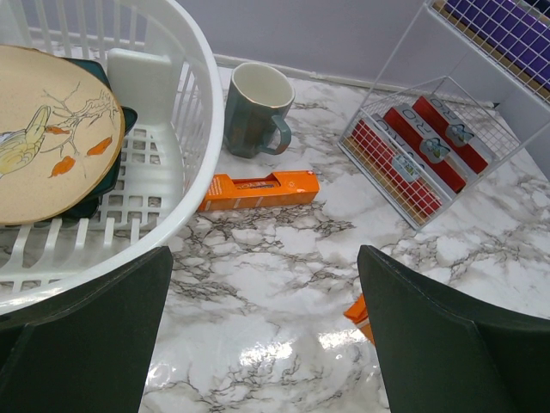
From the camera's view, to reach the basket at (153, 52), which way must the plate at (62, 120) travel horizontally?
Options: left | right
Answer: right
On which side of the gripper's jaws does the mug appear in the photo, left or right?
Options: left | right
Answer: left
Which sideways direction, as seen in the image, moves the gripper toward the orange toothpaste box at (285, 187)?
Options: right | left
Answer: right
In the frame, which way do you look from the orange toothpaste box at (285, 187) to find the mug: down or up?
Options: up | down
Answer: up
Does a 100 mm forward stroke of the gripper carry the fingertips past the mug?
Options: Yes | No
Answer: No
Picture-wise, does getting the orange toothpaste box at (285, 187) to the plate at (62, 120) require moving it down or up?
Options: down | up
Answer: up
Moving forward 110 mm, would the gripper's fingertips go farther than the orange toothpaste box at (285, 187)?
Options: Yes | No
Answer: No
